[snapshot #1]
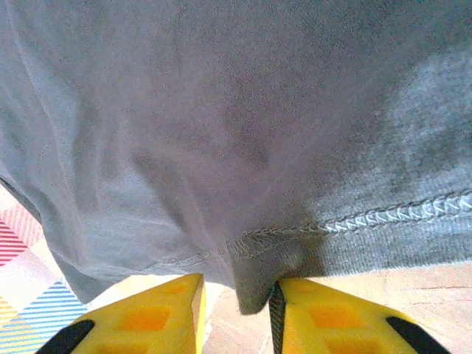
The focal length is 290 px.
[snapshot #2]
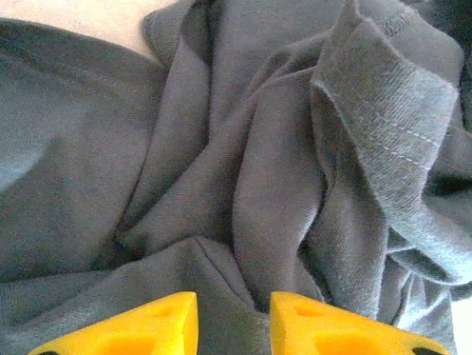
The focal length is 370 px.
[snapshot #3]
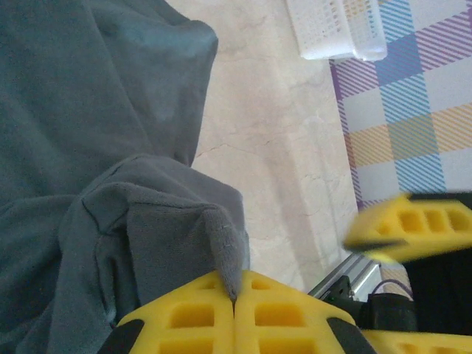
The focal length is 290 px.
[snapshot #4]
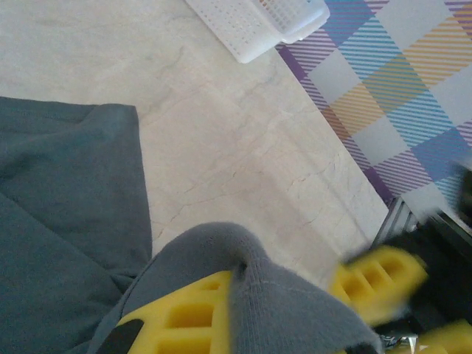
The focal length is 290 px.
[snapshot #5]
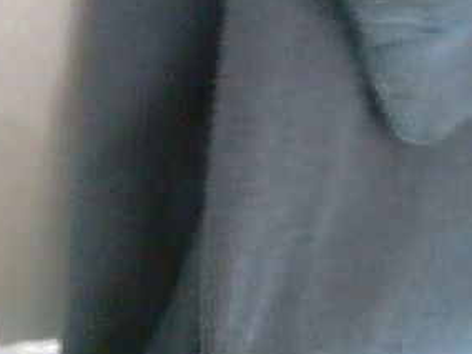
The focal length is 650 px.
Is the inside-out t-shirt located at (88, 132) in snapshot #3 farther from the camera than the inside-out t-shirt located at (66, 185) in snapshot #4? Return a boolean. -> False
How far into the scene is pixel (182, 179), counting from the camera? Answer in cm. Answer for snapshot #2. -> 13.4
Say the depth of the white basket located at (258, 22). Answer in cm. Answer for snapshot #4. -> 42.3
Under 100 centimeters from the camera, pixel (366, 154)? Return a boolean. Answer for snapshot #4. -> True
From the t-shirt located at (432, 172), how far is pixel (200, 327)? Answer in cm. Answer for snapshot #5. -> 6.7
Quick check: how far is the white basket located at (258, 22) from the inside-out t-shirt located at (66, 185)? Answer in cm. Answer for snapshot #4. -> 34.1
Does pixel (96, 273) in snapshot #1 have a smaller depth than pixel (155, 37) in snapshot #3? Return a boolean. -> True
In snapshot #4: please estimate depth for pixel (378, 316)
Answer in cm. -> 16.3
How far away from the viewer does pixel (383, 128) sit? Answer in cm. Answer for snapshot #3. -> 67.0
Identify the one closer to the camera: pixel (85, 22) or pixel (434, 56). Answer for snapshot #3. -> pixel (85, 22)
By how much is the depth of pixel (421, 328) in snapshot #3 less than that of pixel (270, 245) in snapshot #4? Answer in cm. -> 22.0
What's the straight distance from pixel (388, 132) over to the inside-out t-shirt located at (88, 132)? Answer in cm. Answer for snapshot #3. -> 64.9
